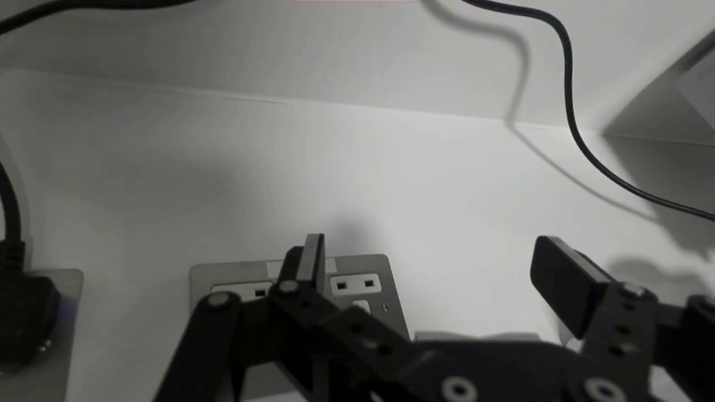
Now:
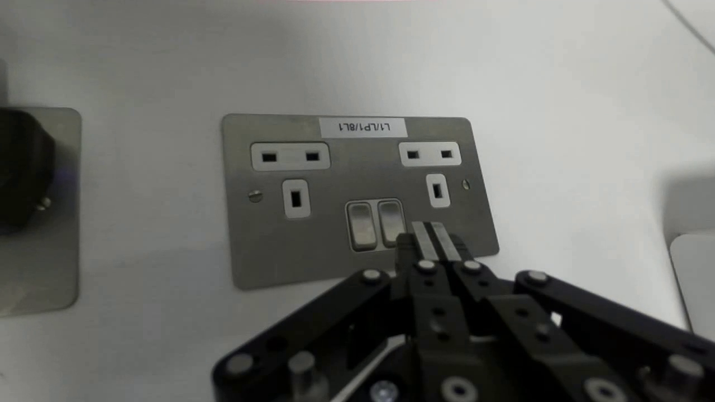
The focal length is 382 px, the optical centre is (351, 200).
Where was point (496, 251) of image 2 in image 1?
hidden
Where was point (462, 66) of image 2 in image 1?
[380, 214]
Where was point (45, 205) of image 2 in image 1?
[46, 345]
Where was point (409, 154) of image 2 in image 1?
[338, 285]
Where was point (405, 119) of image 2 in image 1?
[335, 258]
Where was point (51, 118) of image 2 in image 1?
[61, 277]
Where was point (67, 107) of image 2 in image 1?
[74, 268]
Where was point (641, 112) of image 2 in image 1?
[529, 239]
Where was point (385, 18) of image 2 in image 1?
[319, 184]
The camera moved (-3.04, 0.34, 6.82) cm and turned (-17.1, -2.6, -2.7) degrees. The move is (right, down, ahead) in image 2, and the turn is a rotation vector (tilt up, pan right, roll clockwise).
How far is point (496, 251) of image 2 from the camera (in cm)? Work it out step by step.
In image 1: hidden, so can't triangulate
Estimated depth: about 21.6 cm
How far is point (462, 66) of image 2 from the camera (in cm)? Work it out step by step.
In image 1: (380, 214)
Lens distortion: small
Without the rotation = (380, 214) rotated by (17.1, 2.6, 2.7) degrees = (401, 99)
Shift in x = 401 - 462 = -61 px
Pixels from centre = 401 - 351 = 50 px
Depth = (focal length * move right - pixels from centre * move ahead) / shift = (382 * (-3.04) - 50 * 6.82) / (-61) = (-1161.28 - 341) / (-61) = -1502.28 / (-61) = 24.6 cm
